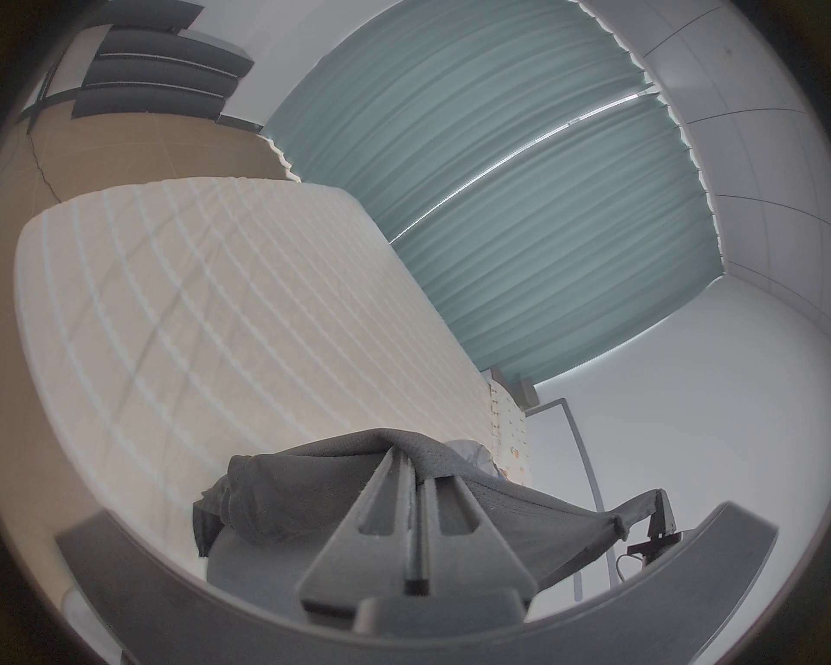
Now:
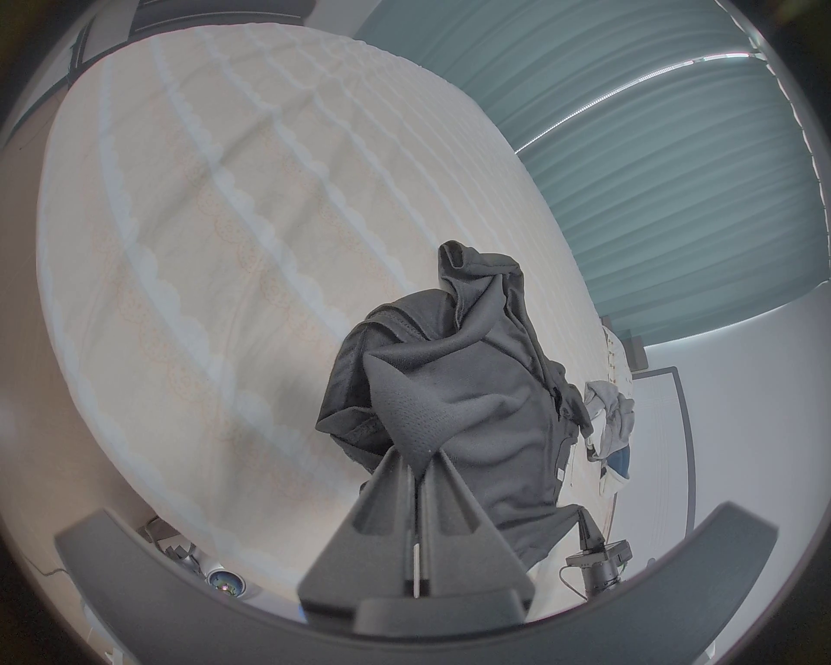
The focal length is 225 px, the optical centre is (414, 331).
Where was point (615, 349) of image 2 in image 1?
[499, 397]
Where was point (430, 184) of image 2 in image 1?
[260, 342]
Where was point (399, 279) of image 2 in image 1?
[232, 423]
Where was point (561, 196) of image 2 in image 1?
[438, 272]
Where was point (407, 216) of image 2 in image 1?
[238, 378]
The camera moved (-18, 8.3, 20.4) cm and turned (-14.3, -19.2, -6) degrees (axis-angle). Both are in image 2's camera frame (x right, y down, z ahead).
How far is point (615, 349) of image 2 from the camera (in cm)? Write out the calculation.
Same point in image 1: (499, 397)
Lens distortion: too large to triangulate
Depth ≈ 103.1 cm
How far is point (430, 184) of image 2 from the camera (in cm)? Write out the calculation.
Same point in image 1: (260, 342)
Lens distortion: too large to triangulate
Depth ≈ 26.6 cm
